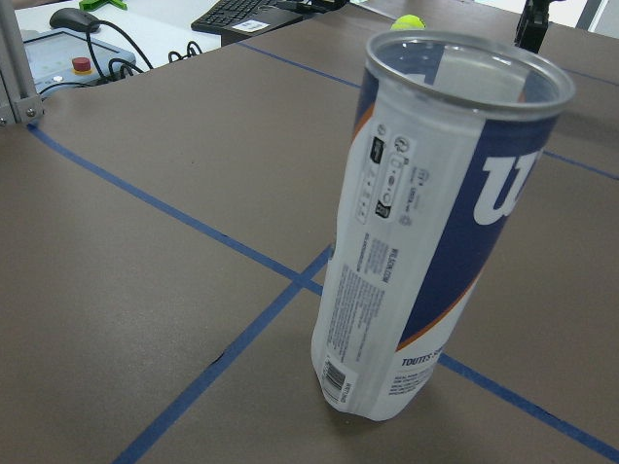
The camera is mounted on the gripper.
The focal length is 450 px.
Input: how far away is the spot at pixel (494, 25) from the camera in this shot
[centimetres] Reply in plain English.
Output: The camera is separated from the spot at pixel (494, 25) by 106.2 cm.
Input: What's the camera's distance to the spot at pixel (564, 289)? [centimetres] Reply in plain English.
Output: The spot at pixel (564, 289) sits 39.3 cm from the camera.
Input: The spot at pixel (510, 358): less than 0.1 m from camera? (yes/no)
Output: No.
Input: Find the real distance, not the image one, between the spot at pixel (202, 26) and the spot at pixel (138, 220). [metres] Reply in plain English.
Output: A string stretched from the spot at pixel (202, 26) to the spot at pixel (138, 220) would measure 0.877 m.
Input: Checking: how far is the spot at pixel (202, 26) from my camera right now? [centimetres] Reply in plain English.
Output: In camera coordinates, the spot at pixel (202, 26) has a depth of 111.4 cm.
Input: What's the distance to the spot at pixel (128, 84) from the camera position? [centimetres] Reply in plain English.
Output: Seen from the camera, the spot at pixel (128, 84) lies at a depth of 60.6 cm.
